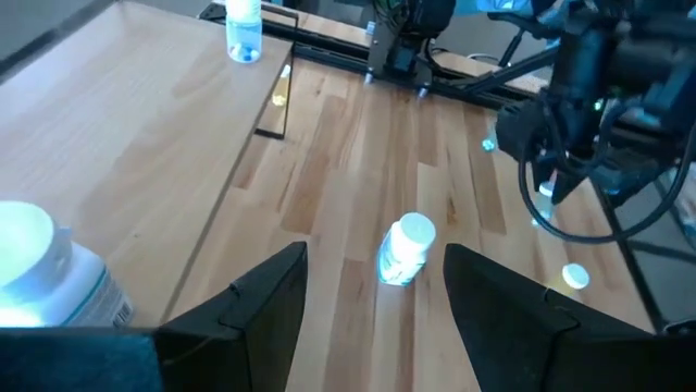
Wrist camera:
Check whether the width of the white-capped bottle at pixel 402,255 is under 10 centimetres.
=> Yep
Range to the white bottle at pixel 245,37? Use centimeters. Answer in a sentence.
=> It's roughly 34.4 centimetres from the lens.
